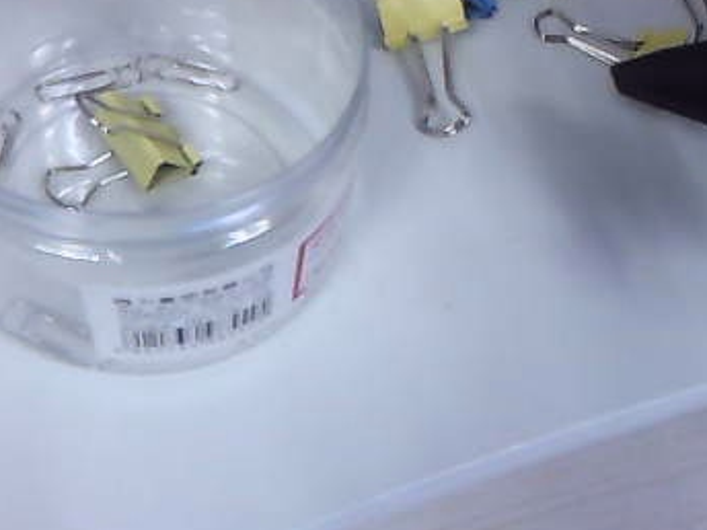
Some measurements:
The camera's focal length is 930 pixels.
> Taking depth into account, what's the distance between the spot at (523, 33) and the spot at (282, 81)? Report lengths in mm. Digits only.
85
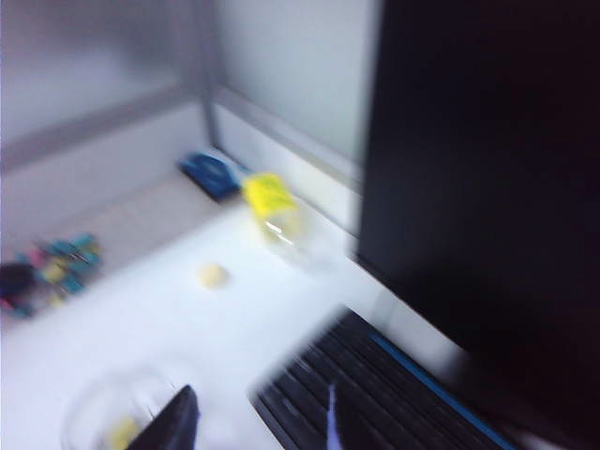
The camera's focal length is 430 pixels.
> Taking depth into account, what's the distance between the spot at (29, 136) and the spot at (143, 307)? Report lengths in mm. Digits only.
324
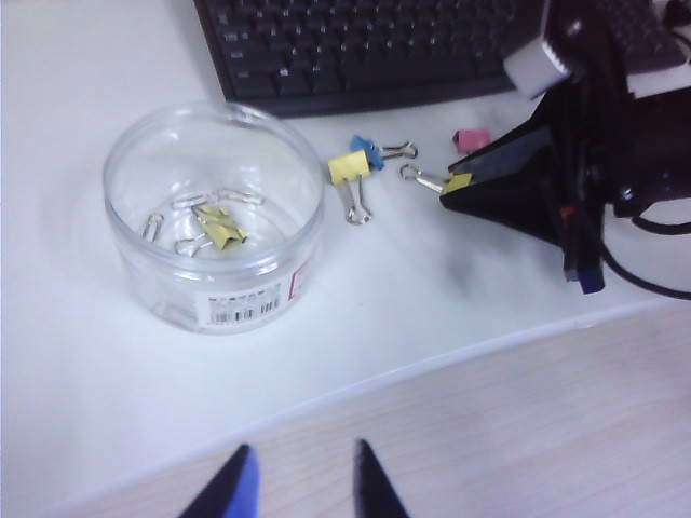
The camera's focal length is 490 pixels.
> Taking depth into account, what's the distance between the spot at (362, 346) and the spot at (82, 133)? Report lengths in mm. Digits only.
220
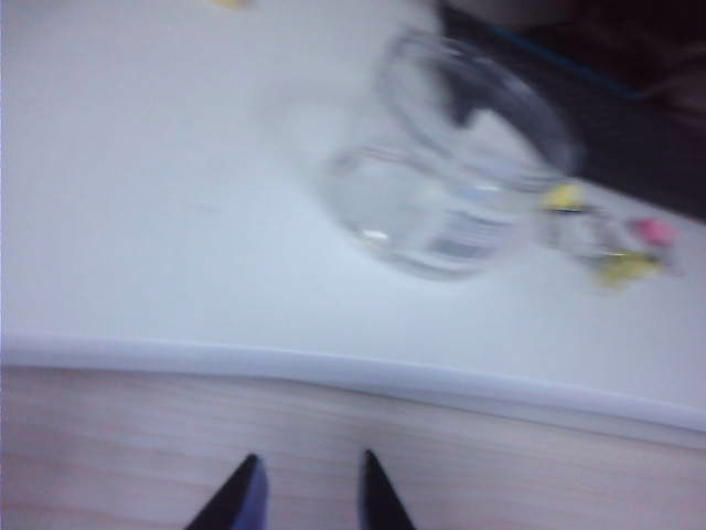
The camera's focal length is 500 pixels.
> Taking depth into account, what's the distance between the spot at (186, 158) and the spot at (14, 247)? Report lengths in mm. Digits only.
80
